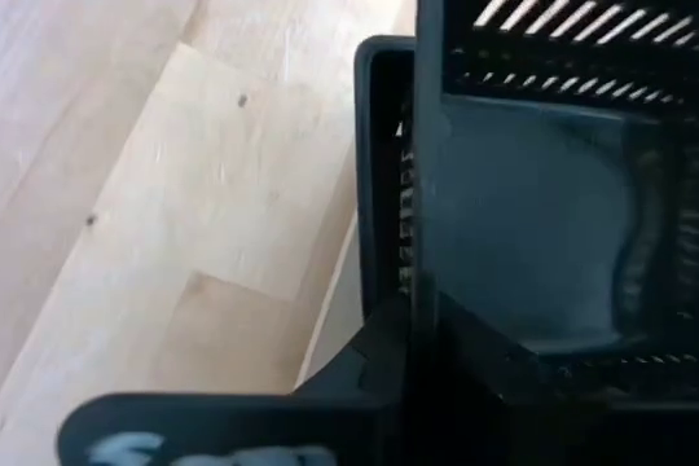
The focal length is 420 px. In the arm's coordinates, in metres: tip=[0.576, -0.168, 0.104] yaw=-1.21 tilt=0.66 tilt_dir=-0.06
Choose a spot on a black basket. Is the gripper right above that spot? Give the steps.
Black basket: at (420, 168)
Going straight down, the gripper lands at: (337, 318)
Offset right in the picture ≈ -0.011 m, ignoring height (the point only appears right of the landing spot because of the viewpoint)
Offset up in the picture ≈ 0.025 m
Picture right, in the arm's axes = (cos(yaw), sin(yaw)) = (cos(-1.21), sin(-1.21)) = (0.353, -0.936)
Picture up, in the arm's axes = (-sin(yaw), cos(yaw)) = (0.936, 0.353)
Move = offset right × picture right + offset up × picture up = -0.011 × (0.353, -0.936) + 0.025 × (0.936, 0.353) = (0.020, 0.019) m
Target = tip + move = (0.576, -0.168) + (0.020, 0.019) = (0.596, -0.149) m
Length of the move = √(0.020² + 0.019²) = 0.028 m
Lined up (within 0.02 m)? 0.028 ≥ 0.02, so no
